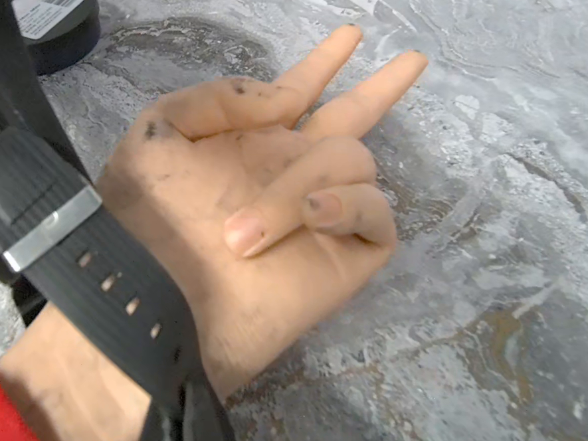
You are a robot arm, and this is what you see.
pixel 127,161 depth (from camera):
134 millimetres
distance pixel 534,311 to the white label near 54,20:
272 millimetres
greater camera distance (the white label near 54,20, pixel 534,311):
the white label near 54,20
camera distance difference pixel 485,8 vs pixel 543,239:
94 millimetres
